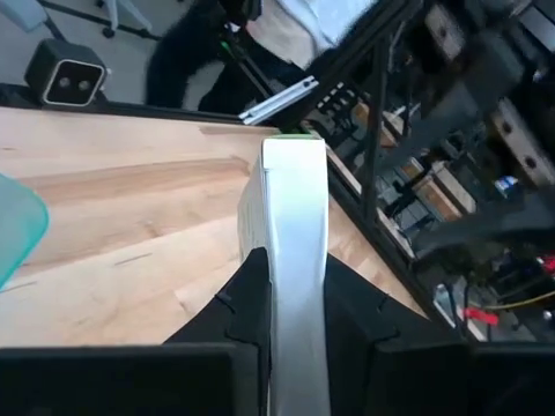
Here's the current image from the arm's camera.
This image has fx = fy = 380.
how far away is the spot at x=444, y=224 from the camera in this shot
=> 7.2in
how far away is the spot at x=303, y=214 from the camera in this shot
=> 3.6in
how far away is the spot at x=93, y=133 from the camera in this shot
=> 13.1in
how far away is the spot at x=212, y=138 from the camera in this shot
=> 19.1in
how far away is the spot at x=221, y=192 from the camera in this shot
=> 16.5in
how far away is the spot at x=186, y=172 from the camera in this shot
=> 15.6in
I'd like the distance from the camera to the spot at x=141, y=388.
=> 1.3in
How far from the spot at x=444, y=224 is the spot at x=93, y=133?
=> 11.7in
